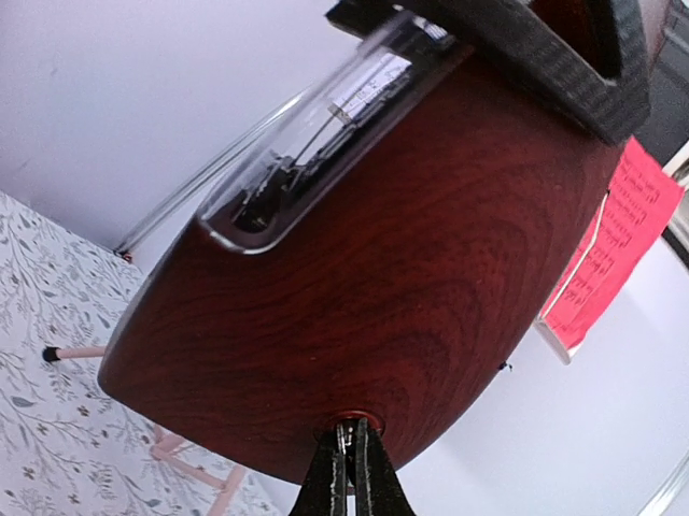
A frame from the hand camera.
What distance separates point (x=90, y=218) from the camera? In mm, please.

689 mm

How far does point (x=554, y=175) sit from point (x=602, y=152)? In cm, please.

1.5 cm

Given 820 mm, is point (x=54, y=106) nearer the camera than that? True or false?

true

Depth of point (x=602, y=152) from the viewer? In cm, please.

6.8 cm

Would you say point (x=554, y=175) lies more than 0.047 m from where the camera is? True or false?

true

